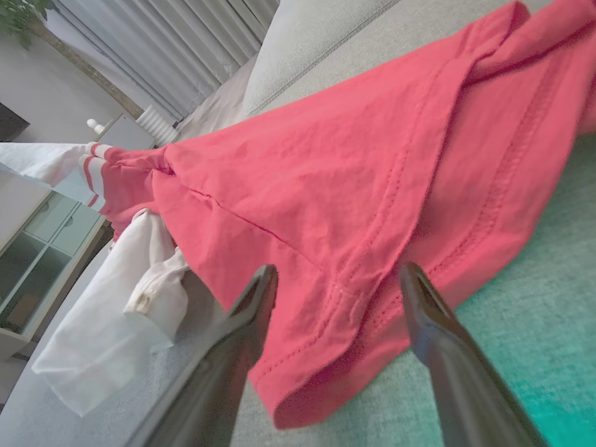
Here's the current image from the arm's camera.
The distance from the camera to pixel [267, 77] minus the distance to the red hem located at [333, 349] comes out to 51.1 cm.
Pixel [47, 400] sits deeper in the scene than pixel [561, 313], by 20.8 cm.
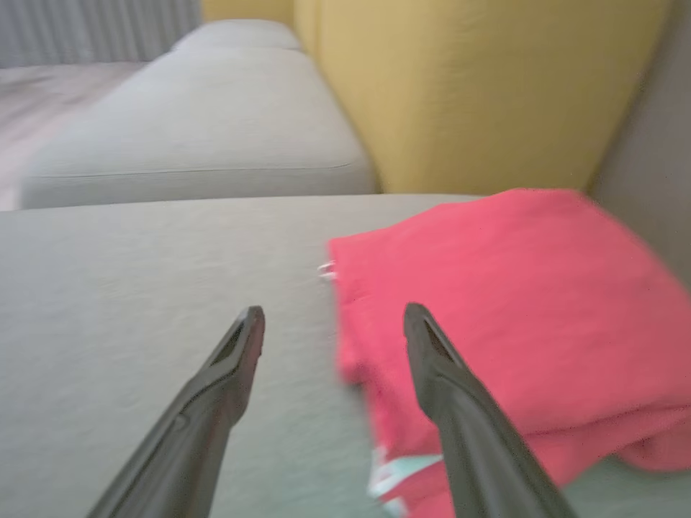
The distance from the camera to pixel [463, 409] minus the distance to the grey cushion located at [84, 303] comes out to -14.2 cm.
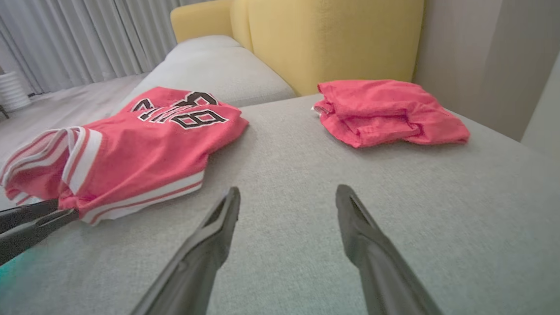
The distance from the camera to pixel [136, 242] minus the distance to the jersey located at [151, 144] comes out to -3.2 cm.
